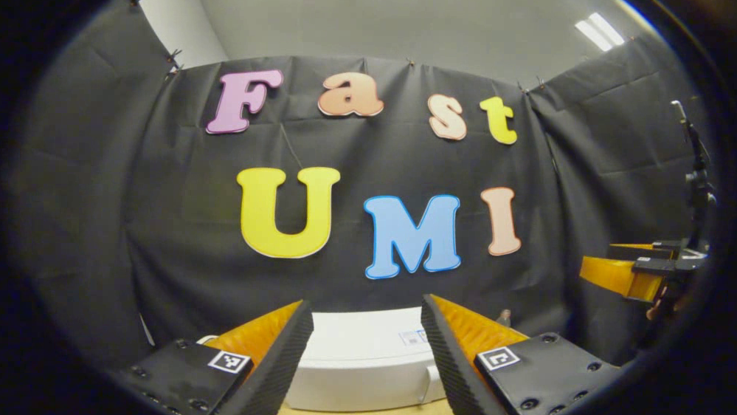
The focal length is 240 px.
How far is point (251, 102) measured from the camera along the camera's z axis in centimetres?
77.6

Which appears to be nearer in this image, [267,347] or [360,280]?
[267,347]

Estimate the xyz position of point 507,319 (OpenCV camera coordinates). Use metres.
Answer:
(0.444, 0.412, 0.577)

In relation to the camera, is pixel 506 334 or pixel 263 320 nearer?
pixel 506 334

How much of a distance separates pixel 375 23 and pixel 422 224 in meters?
2.12

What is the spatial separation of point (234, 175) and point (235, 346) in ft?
2.55

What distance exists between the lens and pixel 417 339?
0.47 meters

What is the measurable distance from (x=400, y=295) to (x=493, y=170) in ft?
2.28

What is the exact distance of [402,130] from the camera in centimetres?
86.8

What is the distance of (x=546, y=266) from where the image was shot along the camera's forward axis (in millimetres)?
819

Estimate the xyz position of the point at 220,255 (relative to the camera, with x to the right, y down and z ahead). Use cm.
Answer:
(-47.9, 18.6, 64.5)

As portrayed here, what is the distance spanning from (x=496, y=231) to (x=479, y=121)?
57.5cm

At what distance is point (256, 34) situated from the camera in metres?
1.58

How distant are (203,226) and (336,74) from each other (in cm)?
87.1

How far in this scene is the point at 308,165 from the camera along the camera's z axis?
78.2cm

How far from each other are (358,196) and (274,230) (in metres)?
0.31

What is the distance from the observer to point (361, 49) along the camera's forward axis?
188.0cm

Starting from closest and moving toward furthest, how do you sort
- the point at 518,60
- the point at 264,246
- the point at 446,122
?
the point at 264,246, the point at 446,122, the point at 518,60

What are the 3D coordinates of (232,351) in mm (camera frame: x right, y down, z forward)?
(-58, 73, 71)

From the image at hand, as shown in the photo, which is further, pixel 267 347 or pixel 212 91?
pixel 212 91

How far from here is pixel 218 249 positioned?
2.121 ft

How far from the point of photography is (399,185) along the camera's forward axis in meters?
0.83

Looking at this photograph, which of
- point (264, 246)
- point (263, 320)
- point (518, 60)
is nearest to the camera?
point (263, 320)
